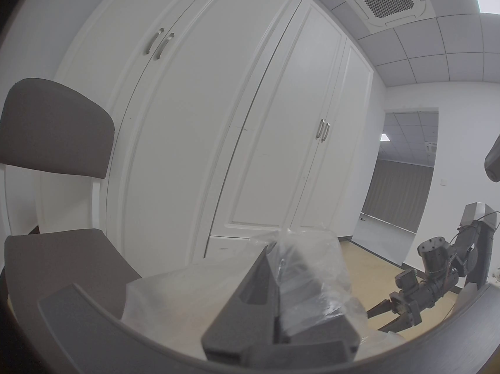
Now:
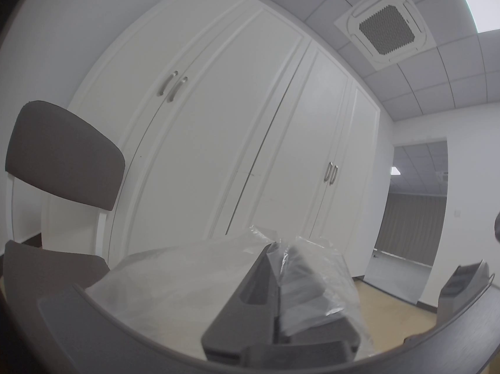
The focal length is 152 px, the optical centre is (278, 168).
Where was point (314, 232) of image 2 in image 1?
[306, 188]
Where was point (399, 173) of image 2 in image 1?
[388, 140]
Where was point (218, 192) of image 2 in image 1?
[211, 148]
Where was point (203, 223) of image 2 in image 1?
[198, 180]
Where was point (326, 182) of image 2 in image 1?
[318, 138]
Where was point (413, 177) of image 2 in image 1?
[402, 145]
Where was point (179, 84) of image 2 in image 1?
[165, 42]
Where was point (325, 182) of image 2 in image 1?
[317, 139]
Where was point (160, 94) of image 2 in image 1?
[146, 53]
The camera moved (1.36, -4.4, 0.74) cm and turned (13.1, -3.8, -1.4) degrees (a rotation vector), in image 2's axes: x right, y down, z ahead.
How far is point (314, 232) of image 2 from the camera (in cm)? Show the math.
Same point in image 1: (306, 188)
Lens distortion: small
Corrected for the turn = (306, 188) rotated by (-13.1, 3.8, 1.4) degrees = (318, 227)
Disparity in y = 227 - 232 = -5 px, too small to triangulate
Depth by eye ~ 71.5 cm
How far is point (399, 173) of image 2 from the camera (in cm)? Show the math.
Same point in image 1: (388, 140)
Lens distortion: too large to triangulate
Depth by eye ~ 411.9 cm
